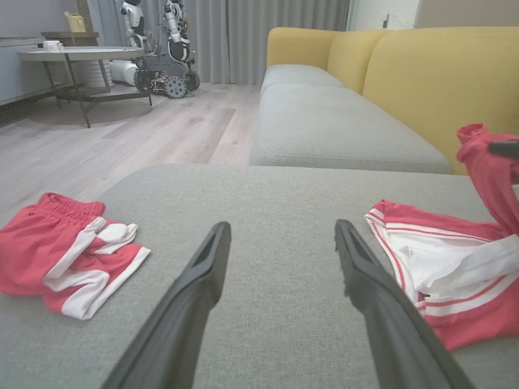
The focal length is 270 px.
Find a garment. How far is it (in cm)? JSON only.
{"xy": [61, 255], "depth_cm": 24.8}
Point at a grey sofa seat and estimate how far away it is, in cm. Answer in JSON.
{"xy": [284, 341], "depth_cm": 23.4}
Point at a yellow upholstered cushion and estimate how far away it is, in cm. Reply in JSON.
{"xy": [354, 44], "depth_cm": 179.5}
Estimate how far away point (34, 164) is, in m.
1.25
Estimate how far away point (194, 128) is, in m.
1.84
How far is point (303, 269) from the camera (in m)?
0.29
